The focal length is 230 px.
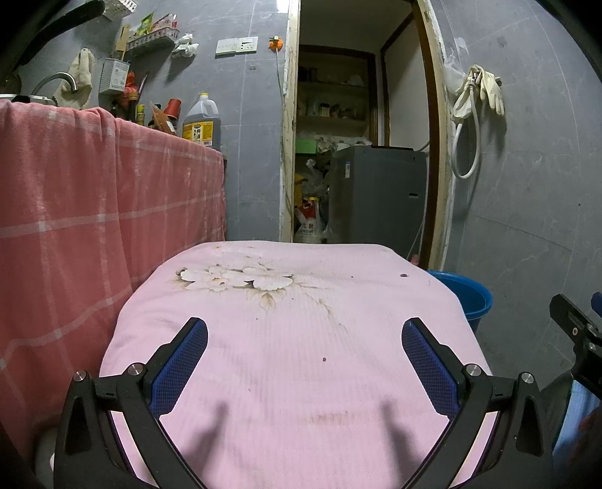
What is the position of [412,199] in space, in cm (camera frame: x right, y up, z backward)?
(66.8, 32.5, -125.8)

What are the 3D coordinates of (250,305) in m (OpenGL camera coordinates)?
(-0.057, -0.056, -0.243)

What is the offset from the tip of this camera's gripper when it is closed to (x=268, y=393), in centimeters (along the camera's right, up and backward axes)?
(-2.3, -6.4, -1.1)

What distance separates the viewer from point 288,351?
0.18m

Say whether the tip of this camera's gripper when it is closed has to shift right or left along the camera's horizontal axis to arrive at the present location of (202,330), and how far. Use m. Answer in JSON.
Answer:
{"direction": "left", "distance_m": 0.049}

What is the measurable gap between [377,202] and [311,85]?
1.48m

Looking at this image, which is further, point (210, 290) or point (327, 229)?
point (327, 229)

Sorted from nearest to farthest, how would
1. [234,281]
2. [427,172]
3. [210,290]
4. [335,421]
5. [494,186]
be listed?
[335,421] → [210,290] → [234,281] → [494,186] → [427,172]

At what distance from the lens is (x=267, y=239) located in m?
0.89

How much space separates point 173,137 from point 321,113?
1.93 meters

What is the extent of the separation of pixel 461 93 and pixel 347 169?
780mm

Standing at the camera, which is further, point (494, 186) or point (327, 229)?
point (327, 229)

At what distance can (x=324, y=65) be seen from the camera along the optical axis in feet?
5.63

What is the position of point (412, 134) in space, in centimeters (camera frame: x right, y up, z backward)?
(78.9, 84.3, -135.1)

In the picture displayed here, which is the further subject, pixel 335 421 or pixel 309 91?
pixel 309 91

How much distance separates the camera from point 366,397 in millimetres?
134

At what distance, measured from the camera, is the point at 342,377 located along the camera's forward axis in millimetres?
153

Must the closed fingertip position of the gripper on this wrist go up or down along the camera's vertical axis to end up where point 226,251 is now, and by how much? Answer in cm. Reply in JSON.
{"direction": "up", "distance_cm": 3.9}

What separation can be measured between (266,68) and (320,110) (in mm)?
1391

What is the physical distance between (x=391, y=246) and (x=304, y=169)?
0.94 meters

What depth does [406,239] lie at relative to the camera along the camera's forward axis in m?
1.32

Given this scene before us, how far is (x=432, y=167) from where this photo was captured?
938 millimetres

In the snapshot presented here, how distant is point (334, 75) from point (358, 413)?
248.9 cm

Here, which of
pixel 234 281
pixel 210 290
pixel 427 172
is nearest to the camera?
pixel 210 290

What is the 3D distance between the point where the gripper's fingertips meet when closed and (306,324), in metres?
0.09

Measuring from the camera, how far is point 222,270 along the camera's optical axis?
331 mm

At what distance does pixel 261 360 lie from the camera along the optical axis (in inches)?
6.72
